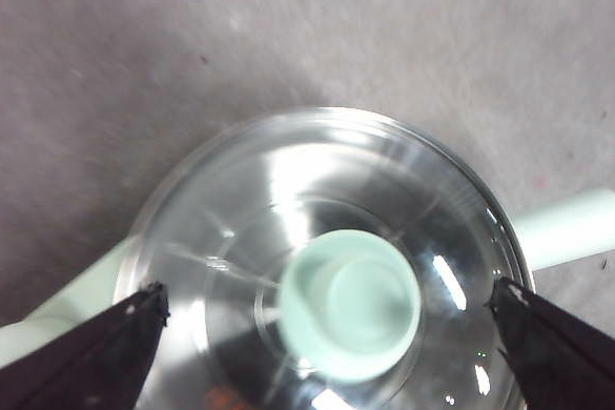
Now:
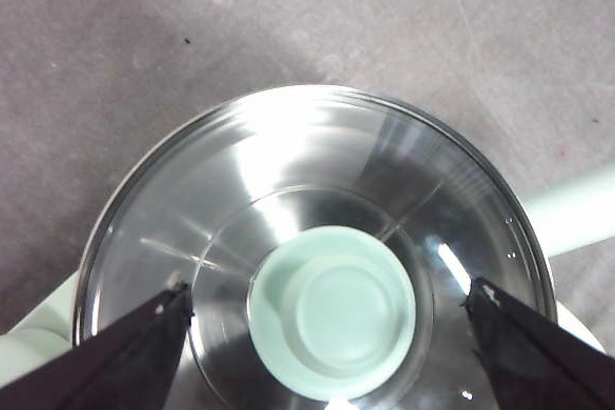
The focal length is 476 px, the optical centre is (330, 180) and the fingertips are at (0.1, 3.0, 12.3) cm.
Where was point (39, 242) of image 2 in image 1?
[52, 238]
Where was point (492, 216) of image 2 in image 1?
[483, 231]
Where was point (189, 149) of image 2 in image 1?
[225, 158]
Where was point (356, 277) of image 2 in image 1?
[378, 271]
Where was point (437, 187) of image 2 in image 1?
[435, 203]
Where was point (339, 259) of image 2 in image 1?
[363, 255]
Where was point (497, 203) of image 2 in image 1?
[488, 220]
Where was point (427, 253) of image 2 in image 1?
[422, 262]
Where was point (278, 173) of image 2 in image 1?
[292, 184]
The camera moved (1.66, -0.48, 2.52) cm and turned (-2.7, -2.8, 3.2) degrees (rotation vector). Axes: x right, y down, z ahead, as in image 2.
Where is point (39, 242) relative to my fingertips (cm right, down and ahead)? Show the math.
In image 1: (52, 238)
Lens distortion: small
Without the rotation = (52, 238) rotated by (2.7, 2.8, -3.2) degrees = (87, 228)
Shift in x = 87 - 39 = 48 px
Pixels from centre = 87 - 330 = -243 px
Depth = (focal length × move right - pixels from centre × move ahead) / shift = (476 × 1.66 - (-243) × 2.52) / 48 = (790.16 - (-612.36)) / 48 = 1402.52 / 48 = 29.2 cm
Right of the camera ≈ -17.7 cm
Down from the camera ≈ 3.8 cm
Offset = (right, down, depth) - fingertips = (-17.7, 3.8, 29.2) - (0.1, 3.0, 12.3) = (-17.8, 0.8, 16.9) cm
Would the fingertips close on that exact spot? no
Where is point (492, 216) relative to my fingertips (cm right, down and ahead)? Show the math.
In image 1: (483, 231)
Lens distortion: small
Without the rotation = (483, 231) rotated by (2.7, 2.8, -3.2) degrees = (511, 200)
Shift in x = 511 - 492 = 19 px
Pixels from centre = 511 - 330 = 181 px
Depth = (focal length × move right - pixels from centre × move ahead) / shift = (476 × 1.66 - 181 × 2.52) / 19 = (790.16 - 456.12) / 19 = 334.04 / 19 = 17.6 cm
Right of the camera = (x - centre x) × depth / focal length = (492 - 330) × 17.6 / 476 = 6.0 cm
Down from the camera = (y - centre y) × depth / focal length = (216 - 180) × 17.6 / 476 = 1.3 cm
Offset = (right, down, depth) - fingertips = (6.0, 1.3, 17.6) - (0.1, 3.0, 12.3) = (5.9, -1.7, 5.3) cm
Would the fingertips close on that exact spot? no
